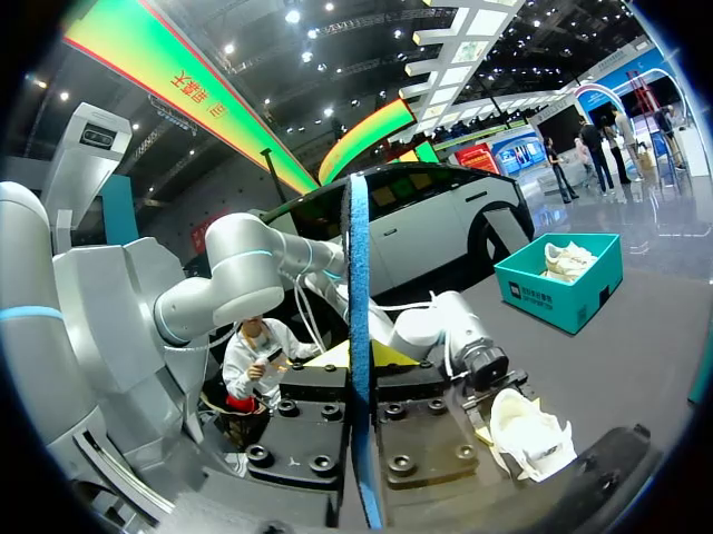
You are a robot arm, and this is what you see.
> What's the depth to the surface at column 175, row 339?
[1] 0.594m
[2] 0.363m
[2]
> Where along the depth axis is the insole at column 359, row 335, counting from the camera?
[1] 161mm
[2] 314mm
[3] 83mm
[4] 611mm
[3]
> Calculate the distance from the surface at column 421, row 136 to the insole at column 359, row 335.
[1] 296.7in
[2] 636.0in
[1]
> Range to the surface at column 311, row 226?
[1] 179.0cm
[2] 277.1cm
[2]
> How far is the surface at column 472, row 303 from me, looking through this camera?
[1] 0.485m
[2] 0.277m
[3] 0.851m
[3]
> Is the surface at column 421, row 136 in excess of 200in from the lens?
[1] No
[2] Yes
[2]
